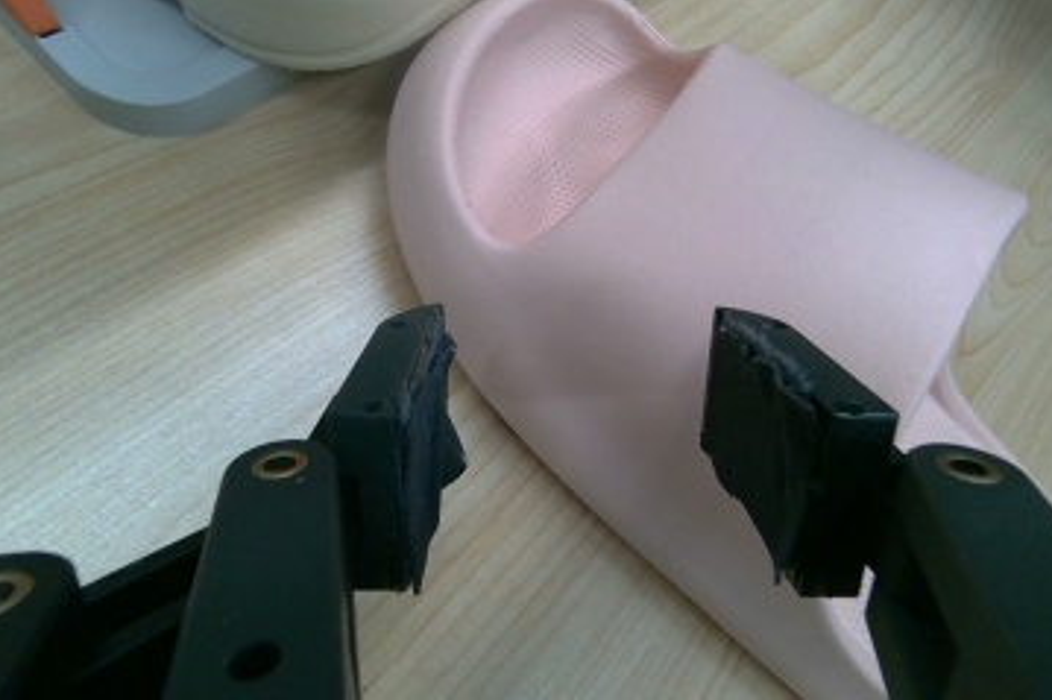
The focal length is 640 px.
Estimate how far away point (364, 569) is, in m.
0.079
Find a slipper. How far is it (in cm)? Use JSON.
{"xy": [634, 185], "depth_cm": 13.3}
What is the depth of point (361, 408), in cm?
7.5
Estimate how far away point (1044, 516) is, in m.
0.062
